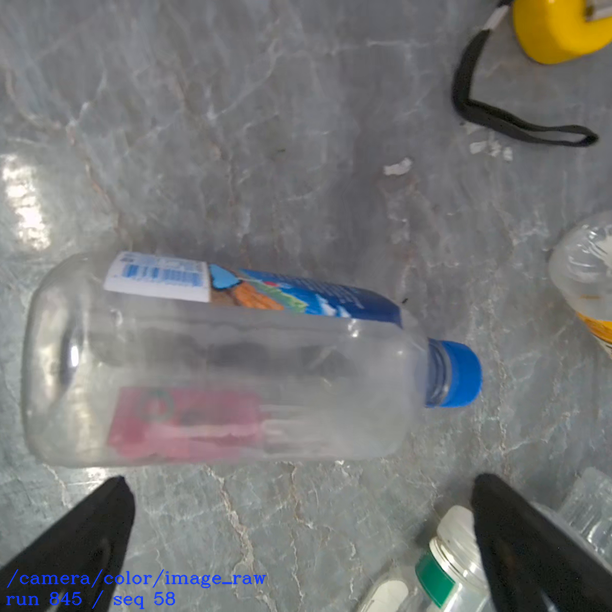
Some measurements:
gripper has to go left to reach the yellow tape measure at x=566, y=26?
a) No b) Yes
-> a
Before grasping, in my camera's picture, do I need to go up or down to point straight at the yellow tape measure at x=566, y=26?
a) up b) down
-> a
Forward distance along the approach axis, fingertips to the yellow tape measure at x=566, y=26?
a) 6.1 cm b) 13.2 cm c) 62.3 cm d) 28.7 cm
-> b
